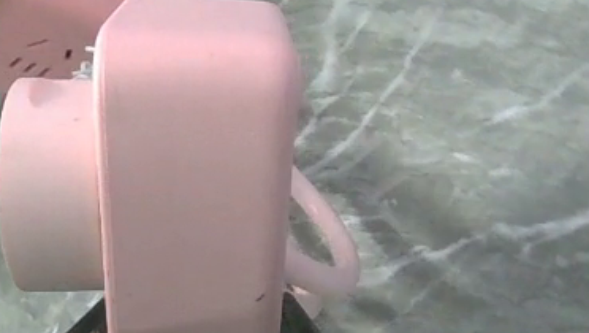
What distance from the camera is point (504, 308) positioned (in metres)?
0.190

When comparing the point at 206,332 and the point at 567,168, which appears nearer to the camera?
the point at 206,332

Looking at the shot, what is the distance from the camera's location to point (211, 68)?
0.090 m

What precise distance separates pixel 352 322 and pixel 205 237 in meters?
0.127

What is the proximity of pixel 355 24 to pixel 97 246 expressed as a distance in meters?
0.156

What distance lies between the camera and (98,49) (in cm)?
9.0

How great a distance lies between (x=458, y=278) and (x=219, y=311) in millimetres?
113

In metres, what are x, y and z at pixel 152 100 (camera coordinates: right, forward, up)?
(-0.019, 0.089, 0.009)

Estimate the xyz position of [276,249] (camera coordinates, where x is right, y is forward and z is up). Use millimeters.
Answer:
(-3, 101, -12)

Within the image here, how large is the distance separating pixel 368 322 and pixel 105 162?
13.7 cm

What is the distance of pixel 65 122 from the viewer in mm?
102

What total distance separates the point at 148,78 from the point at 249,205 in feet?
0.073

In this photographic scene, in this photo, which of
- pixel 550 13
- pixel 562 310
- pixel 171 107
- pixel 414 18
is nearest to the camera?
pixel 171 107

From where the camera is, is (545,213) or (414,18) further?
(414,18)

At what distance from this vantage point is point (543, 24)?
202 mm

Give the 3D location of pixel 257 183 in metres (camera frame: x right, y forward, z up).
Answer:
(-0.005, 0.095, -0.002)

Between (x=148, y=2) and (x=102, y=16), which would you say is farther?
(x=102, y=16)

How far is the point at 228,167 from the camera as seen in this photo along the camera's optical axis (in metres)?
0.094

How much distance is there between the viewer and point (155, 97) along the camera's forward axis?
8.9 cm

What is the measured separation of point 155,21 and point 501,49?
138 millimetres

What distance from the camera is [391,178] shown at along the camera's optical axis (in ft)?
0.714

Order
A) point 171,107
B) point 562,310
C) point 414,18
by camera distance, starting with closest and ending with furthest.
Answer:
point 171,107, point 562,310, point 414,18

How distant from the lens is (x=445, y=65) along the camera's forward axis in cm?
21.6
